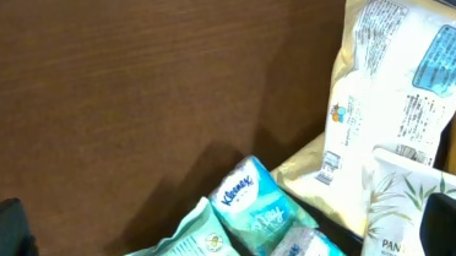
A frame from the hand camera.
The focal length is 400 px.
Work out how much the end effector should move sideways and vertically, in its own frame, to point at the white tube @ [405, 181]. Right: 13.5 centimetres, then down: 13.2 centimetres.
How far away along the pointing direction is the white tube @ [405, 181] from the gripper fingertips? 16.6 centimetres.
